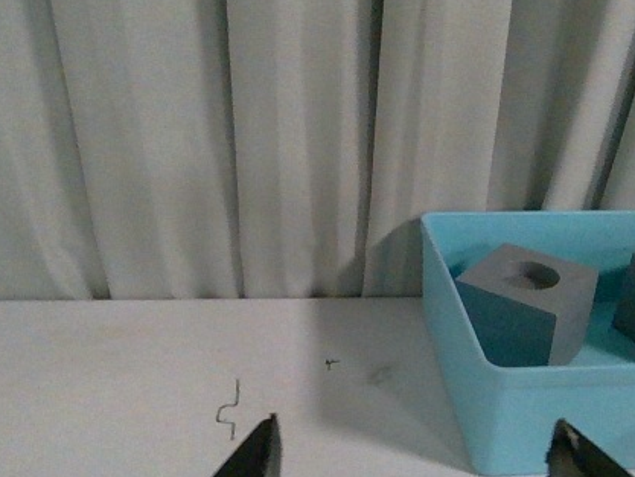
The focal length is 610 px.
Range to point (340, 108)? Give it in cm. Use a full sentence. The z-distance from the camera to point (340, 108) is 53.0 centimetres.
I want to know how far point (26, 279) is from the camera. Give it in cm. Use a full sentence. Point (26, 279) appears at a camera distance of 62.0 centimetres.
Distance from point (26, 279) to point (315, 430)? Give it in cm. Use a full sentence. From point (315, 430) to point (26, 279) it is 34.7 centimetres.
